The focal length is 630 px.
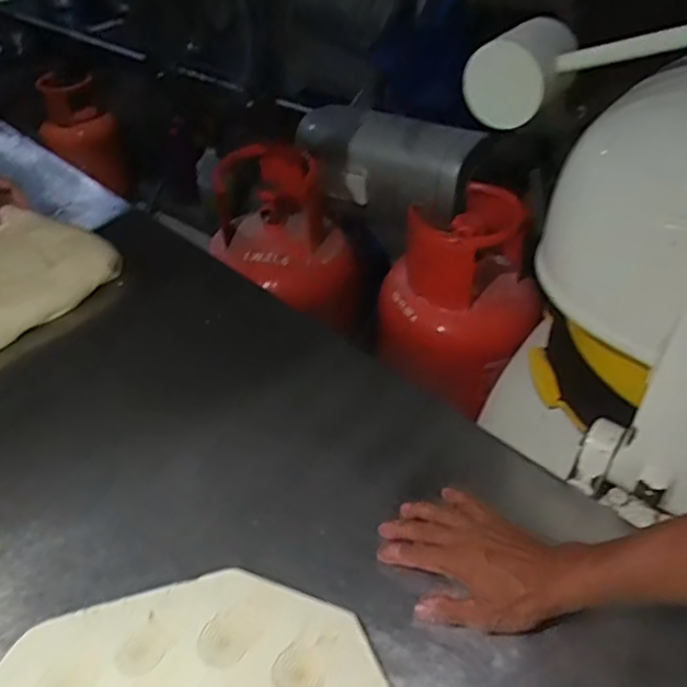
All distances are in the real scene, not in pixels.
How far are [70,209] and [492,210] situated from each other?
73.0cm

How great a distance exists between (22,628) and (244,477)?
23.6 cm

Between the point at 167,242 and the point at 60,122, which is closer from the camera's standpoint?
the point at 167,242

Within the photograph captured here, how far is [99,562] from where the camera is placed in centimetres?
59.5

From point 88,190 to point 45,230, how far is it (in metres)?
0.21

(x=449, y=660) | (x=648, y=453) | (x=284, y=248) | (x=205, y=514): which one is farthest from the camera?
(x=284, y=248)

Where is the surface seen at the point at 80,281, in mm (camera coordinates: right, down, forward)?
(-360, -86, 857)

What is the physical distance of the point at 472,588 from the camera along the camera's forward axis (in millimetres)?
518

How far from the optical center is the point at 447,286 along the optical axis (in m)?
1.02

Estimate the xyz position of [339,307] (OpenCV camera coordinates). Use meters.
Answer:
(-0.008, -0.066, 1.143)

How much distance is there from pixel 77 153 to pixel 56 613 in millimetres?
2162

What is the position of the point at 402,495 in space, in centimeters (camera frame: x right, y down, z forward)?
(5.8, 15.0, 61.8)

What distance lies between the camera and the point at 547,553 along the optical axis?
516 mm

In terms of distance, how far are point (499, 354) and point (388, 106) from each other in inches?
25.35

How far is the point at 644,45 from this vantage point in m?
0.65

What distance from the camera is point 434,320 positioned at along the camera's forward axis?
1077 mm

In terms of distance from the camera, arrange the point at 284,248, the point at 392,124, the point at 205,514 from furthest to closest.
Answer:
the point at 392,124 > the point at 284,248 > the point at 205,514

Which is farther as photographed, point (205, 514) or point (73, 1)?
point (73, 1)

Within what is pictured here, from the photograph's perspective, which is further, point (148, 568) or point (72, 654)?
point (148, 568)

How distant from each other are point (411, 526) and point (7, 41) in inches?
98.57

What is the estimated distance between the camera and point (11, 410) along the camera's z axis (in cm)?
72.4

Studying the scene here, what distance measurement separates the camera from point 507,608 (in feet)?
1.65

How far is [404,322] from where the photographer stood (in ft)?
3.63
